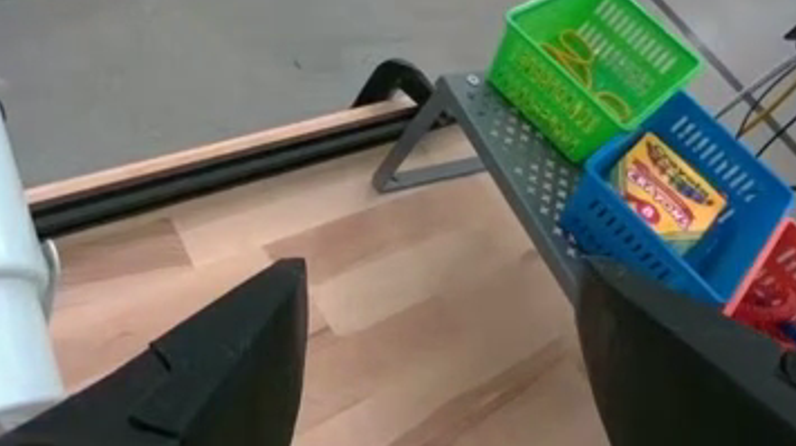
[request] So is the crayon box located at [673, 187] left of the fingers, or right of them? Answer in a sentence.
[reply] The crayon box lies to the gripper's right.
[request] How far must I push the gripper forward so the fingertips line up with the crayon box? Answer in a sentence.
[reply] The remaining forward travel before the fingers are even with the crayon box is 351 millimetres.
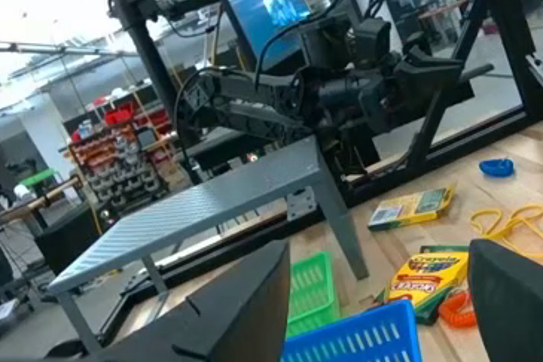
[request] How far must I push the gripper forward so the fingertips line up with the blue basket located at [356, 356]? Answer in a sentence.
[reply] The remaining forward travel before the fingers are even with the blue basket located at [356, 356] is 200 millimetres.
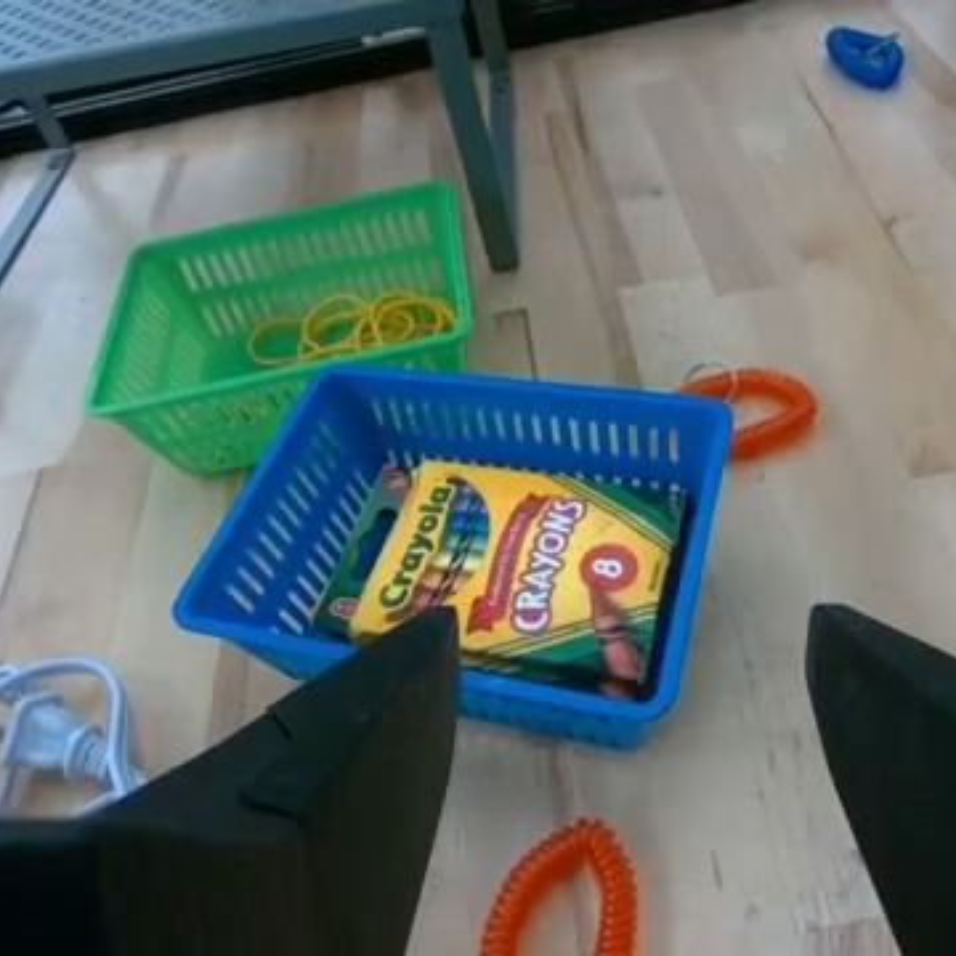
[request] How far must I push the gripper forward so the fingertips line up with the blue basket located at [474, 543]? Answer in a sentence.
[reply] The remaining forward travel before the fingers are even with the blue basket located at [474, 543] is 164 millimetres.
